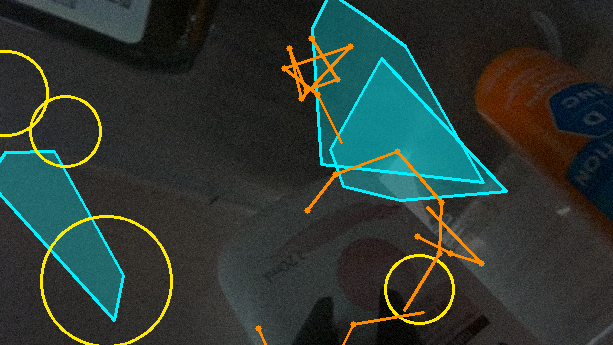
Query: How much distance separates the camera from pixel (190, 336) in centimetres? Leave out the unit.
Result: 19.8
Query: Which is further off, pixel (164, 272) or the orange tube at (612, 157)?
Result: pixel (164, 272)
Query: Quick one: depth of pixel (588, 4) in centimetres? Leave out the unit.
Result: 12.1
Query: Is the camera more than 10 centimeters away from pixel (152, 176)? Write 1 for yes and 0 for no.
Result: 1
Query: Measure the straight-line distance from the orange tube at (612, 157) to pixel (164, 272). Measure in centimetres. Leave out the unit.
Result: 15.8
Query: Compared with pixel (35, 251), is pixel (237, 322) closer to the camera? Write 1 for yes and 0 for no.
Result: 0
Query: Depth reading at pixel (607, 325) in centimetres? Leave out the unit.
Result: 22.0
